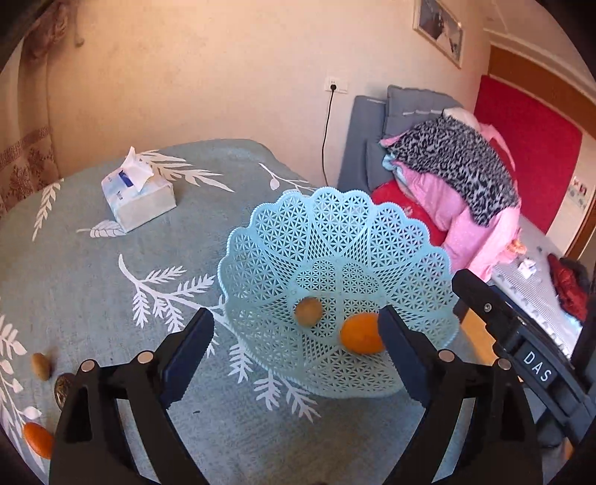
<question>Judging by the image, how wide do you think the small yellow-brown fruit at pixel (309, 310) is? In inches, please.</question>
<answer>That'd be about 1.1 inches.</answer>
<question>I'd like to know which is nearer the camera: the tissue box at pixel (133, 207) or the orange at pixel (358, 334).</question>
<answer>Looks like the orange.</answer>
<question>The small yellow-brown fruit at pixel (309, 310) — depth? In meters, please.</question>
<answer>The depth is 0.199 meters.</answer>
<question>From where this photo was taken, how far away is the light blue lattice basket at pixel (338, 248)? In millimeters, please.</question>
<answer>Close to 263 millimeters.</answer>
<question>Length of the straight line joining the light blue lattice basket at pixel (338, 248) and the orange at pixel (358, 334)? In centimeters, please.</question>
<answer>Estimated: 11.6 centimeters.</answer>
